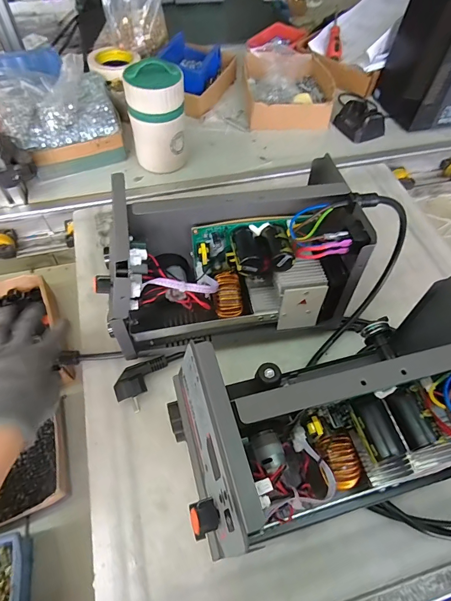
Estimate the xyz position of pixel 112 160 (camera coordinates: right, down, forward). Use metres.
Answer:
(-0.210, -0.262, 0.681)

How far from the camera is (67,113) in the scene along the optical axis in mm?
631

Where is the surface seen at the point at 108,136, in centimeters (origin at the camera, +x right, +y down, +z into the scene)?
(-21.0, -29.5, 65.8)

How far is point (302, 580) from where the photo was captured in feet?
1.162

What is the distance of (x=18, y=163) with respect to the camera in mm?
580

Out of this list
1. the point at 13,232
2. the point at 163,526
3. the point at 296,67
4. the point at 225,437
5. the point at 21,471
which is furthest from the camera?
the point at 296,67

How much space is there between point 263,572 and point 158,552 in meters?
0.105

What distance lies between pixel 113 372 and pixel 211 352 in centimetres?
23.2

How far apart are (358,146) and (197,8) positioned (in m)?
0.795

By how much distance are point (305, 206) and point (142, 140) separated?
14.60 inches

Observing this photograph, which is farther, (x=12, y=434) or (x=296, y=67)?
(x=296, y=67)

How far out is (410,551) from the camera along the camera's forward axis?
0.368m

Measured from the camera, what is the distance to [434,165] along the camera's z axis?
2.657ft

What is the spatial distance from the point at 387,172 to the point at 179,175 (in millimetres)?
404

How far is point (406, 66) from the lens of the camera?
2.519ft

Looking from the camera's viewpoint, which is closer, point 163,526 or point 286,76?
point 163,526

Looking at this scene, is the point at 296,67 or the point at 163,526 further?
the point at 296,67

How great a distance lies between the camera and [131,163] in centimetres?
69.8

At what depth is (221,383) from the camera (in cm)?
27.8

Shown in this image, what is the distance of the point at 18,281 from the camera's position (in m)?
0.590

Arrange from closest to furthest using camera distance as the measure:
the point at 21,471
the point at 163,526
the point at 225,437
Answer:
the point at 225,437 < the point at 163,526 < the point at 21,471

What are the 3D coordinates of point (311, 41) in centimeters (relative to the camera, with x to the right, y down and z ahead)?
(21.2, -63.5, 89.7)

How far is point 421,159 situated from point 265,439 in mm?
748
